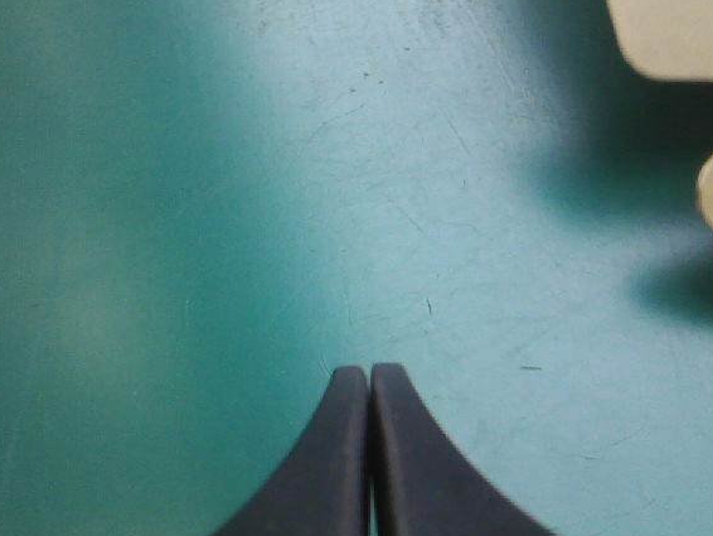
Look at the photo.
Measured in 3D, the distance from point (112, 217) to point (633, 177) is 26.7 cm.
Taking depth into account, point (465, 165) and point (394, 228) are 5.1 cm apart.
Point (564, 211) lies at roughly 30.2 cm from the camera.
From where the picture was taken, point (10, 228) is about 33.7 cm away.
distance from point (10, 228) to point (494, 211) is roughly 25.5 cm
Along the camera's viewing axis, point (633, 177) is 30.6 cm out.
